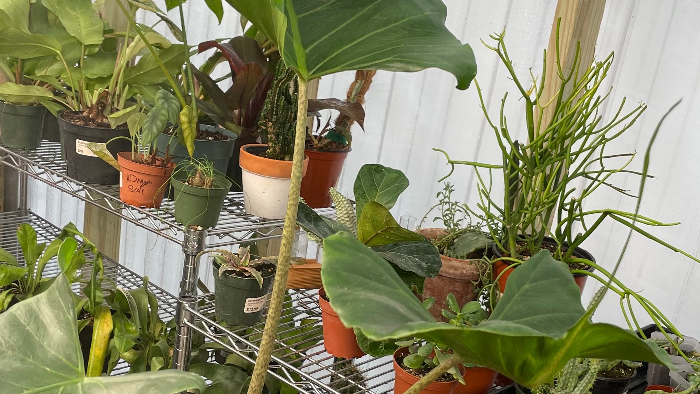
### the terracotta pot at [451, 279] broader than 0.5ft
no

